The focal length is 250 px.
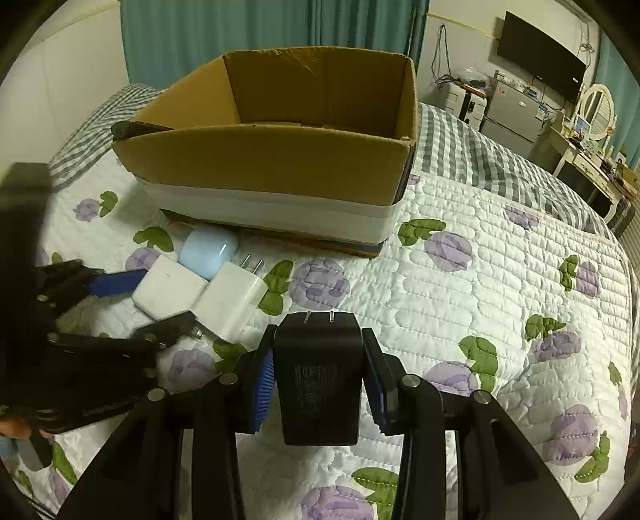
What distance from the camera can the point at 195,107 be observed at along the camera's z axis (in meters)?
0.197

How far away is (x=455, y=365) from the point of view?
137 mm

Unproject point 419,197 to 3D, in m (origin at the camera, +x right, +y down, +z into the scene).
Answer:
(0.098, -0.069, 0.221)

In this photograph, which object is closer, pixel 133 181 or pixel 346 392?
pixel 346 392

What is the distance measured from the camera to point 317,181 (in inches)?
4.95

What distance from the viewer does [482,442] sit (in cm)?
4.4

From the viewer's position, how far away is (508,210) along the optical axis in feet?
0.650

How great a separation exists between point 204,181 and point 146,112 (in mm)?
110

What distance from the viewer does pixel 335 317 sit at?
117 mm

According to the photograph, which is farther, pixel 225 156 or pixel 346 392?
pixel 225 156

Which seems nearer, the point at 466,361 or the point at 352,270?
the point at 466,361

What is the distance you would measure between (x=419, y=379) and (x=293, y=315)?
0.067 m

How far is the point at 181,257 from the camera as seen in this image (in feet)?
0.608

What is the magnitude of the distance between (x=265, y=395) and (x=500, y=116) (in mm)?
1790

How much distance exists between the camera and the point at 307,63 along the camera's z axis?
7.87 inches

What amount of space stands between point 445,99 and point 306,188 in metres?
1.640

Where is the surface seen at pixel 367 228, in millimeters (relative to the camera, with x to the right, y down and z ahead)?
(31, -26, 154)
